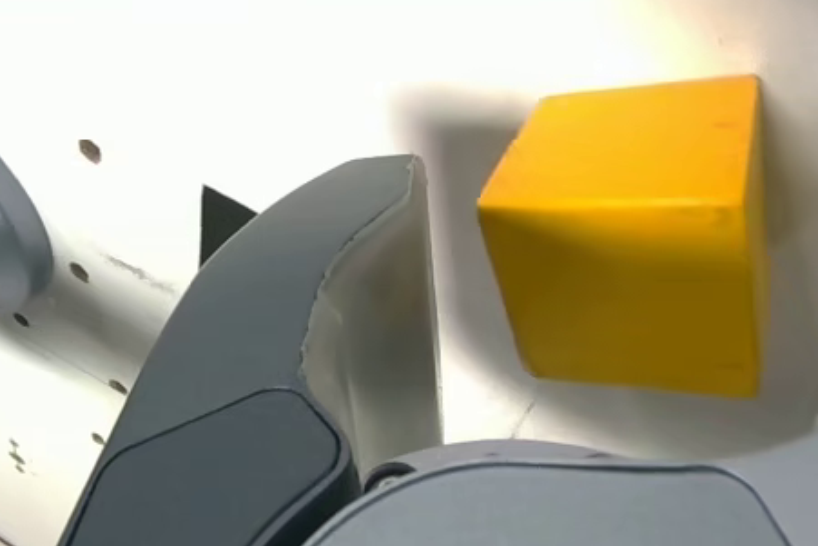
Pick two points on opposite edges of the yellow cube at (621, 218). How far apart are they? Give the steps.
Actual size: about 5.4 cm
Edge pixels: (616, 89), (629, 383)
Apparent size = sqrt((629 - 616)^2 + (383 - 89)^2) = 294 px
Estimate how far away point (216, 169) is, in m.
0.197
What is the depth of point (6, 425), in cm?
40.3
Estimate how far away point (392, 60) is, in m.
0.153
